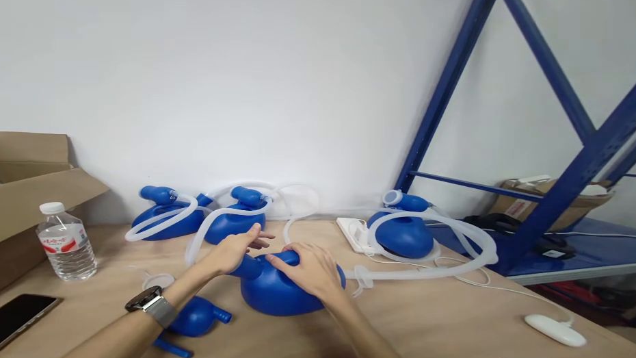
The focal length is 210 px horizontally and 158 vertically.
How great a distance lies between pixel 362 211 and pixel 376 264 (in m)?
0.360

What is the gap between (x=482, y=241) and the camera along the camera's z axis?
55.1cm

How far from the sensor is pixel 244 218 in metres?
0.572

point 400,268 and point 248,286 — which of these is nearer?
point 248,286

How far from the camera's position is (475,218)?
3.523 ft

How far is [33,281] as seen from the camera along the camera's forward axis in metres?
0.260

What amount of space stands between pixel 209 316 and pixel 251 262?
0.125 meters

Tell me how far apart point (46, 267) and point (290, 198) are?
72.4cm

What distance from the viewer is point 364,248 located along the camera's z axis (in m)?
0.625

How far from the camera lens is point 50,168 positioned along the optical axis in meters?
0.391

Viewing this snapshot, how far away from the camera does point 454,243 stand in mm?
810

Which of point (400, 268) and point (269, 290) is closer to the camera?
point (269, 290)

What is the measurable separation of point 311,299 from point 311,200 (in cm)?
48.9

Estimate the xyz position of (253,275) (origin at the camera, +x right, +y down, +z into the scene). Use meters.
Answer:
(-0.112, 0.229, 0.344)

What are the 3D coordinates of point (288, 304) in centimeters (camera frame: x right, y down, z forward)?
(-4.9, 28.9, 34.4)

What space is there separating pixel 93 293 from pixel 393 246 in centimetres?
71.5

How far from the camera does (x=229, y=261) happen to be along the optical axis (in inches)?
10.89

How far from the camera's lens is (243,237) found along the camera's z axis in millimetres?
306

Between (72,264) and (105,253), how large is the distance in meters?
0.143

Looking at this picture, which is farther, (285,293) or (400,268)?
(400,268)

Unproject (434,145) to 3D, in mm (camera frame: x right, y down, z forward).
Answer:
(423, -161, 1040)
